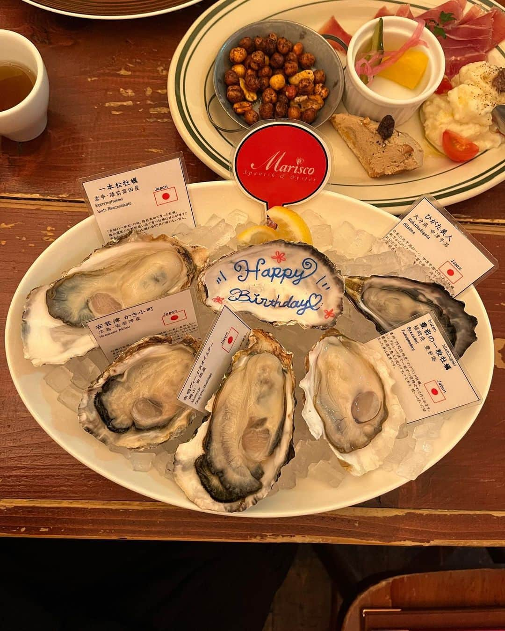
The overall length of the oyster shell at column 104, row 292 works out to 13.7 cm.
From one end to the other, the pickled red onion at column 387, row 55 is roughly 6.6 cm.
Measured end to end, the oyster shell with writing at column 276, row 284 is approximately 9.3 cm.
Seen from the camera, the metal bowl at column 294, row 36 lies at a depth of 54.9 cm.
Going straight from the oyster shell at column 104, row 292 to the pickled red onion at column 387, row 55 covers 30.6 cm.
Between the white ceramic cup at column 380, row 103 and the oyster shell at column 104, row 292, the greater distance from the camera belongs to the white ceramic cup.
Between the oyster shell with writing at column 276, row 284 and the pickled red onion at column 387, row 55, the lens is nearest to the oyster shell with writing.
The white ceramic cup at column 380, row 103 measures 7.7 cm across.
